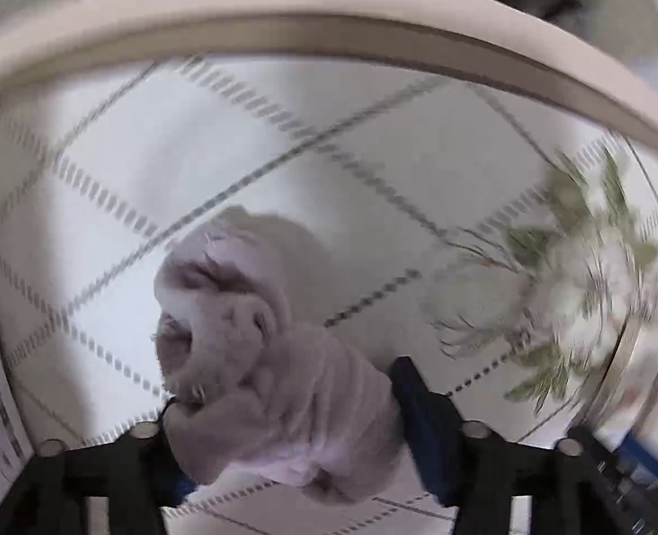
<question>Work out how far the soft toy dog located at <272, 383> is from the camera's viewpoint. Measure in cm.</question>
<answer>8.4 cm</answer>
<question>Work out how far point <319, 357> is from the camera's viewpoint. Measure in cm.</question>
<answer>9.0 cm</answer>
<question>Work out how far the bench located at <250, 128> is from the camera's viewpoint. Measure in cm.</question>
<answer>10.6 cm</answer>
